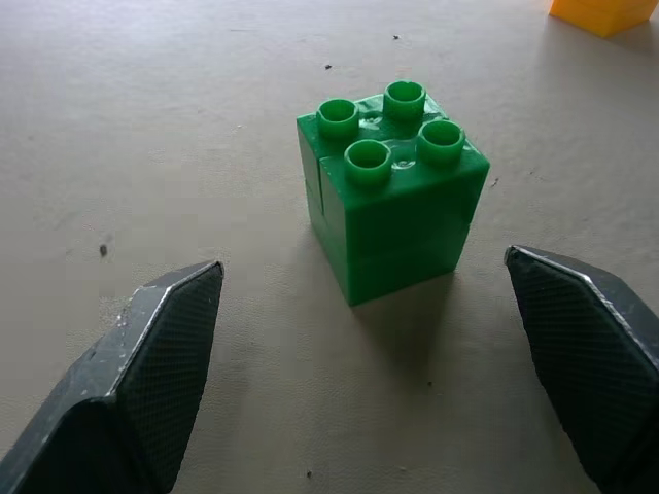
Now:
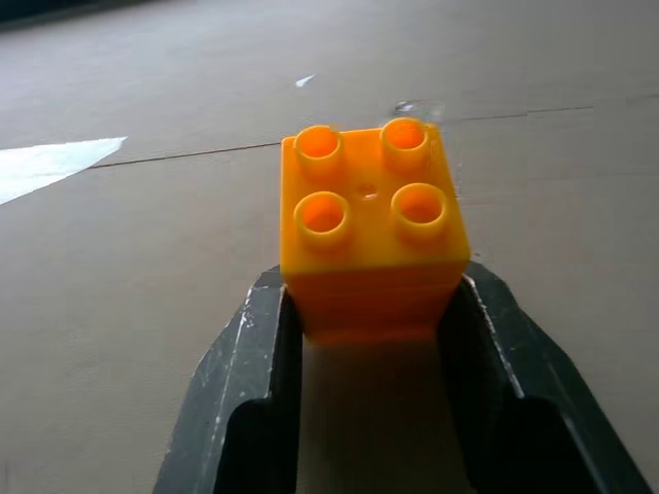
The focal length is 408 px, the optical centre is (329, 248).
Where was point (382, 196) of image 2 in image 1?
moved
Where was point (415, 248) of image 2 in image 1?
moved
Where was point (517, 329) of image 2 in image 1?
on the gripper
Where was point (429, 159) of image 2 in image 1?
moved
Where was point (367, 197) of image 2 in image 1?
moved
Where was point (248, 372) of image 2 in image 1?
on the gripper
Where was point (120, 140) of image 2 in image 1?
out of view
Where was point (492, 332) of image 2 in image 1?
on the gripper
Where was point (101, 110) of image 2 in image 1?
out of view
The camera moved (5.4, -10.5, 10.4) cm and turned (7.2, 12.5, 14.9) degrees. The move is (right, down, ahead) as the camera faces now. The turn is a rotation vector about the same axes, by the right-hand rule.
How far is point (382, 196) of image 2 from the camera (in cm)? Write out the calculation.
Match in image 1: it moved, so can't triangulate
Depth ~ 7.7 cm
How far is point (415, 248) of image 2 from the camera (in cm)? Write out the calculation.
Match in image 1: it moved, so can't triangulate
Depth ~ 7.0 cm
